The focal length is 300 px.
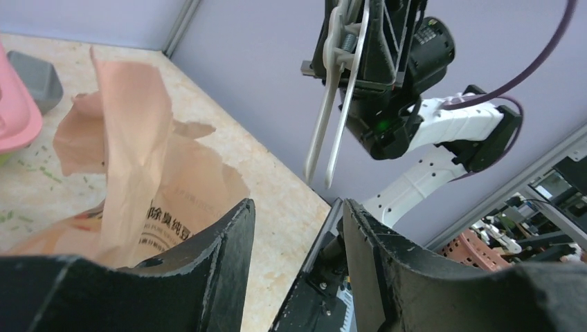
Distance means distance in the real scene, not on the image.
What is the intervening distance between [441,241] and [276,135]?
1.942ft

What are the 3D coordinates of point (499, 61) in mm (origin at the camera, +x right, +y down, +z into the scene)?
(486, -252, 716)

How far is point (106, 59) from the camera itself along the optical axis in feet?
2.292

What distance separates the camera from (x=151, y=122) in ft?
0.586

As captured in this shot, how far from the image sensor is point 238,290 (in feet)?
0.361

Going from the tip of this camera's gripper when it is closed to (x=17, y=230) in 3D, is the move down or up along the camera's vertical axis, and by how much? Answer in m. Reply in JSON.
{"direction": "down", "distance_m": 0.054}

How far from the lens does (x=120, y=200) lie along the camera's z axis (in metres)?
0.137

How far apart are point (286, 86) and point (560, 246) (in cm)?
128.2

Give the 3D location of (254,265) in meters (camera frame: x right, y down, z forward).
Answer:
(-0.077, 0.175, 0.523)

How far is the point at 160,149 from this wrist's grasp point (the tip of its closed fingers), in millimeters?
104

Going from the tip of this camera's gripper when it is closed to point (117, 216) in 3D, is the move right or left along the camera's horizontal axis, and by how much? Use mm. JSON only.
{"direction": "left", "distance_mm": 82}

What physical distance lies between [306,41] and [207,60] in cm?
33.2

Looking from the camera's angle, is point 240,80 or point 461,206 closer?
point 461,206

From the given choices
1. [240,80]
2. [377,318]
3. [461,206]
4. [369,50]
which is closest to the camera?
[377,318]

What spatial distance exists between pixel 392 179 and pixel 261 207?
1.404 ft

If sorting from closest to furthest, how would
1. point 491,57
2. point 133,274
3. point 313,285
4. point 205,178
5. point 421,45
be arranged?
point 133,274 < point 205,178 < point 421,45 < point 313,285 < point 491,57

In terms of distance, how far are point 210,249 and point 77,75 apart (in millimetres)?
684

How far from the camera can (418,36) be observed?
0.297 metres

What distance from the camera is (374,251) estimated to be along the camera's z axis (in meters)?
0.085

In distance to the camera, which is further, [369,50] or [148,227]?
[148,227]

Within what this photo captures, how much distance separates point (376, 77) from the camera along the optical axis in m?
0.209

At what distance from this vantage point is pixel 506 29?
0.695 metres

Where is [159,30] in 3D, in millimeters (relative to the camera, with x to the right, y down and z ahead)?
(-417, -408, 890)

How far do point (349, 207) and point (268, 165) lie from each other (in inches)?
27.61

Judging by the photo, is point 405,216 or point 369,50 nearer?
point 369,50

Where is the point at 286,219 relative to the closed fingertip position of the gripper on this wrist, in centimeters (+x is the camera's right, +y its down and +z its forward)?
(-2.8, 10.4, 53.9)

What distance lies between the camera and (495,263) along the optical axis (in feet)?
2.954
